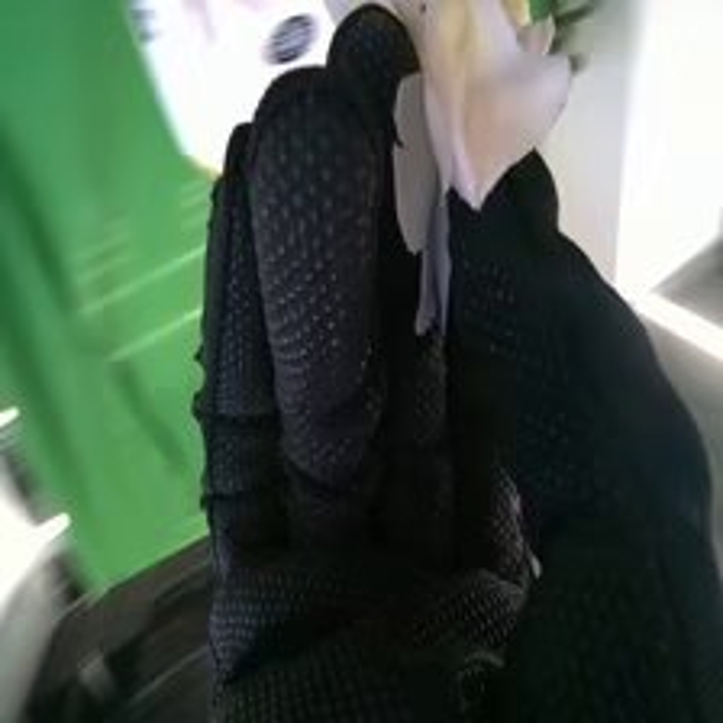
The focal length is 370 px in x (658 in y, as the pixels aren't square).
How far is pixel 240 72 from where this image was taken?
0.675 m

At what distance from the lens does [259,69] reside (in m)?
0.677

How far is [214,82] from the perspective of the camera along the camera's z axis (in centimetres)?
67.4

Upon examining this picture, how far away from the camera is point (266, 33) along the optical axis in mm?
654

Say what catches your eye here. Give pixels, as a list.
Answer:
- white flower (482, 114)
